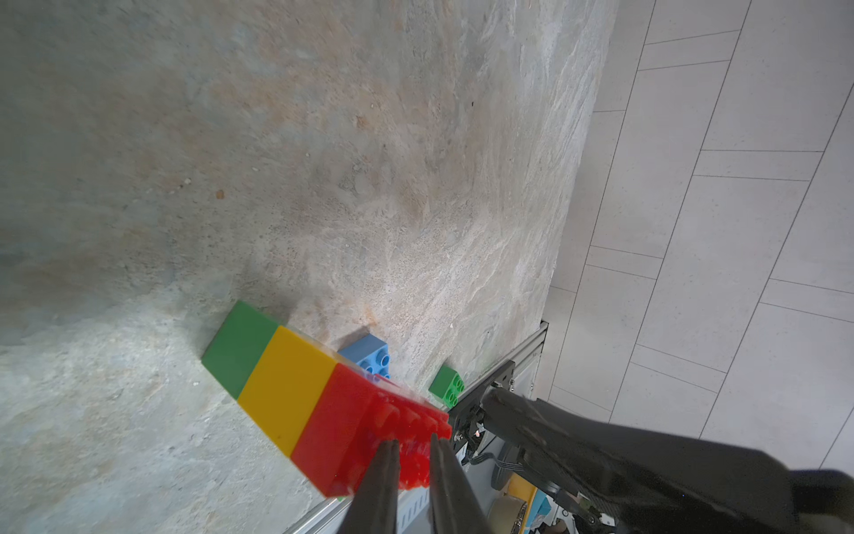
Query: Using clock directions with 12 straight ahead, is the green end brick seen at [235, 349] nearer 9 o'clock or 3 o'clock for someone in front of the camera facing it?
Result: 3 o'clock
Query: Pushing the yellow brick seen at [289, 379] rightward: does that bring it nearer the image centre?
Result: yes
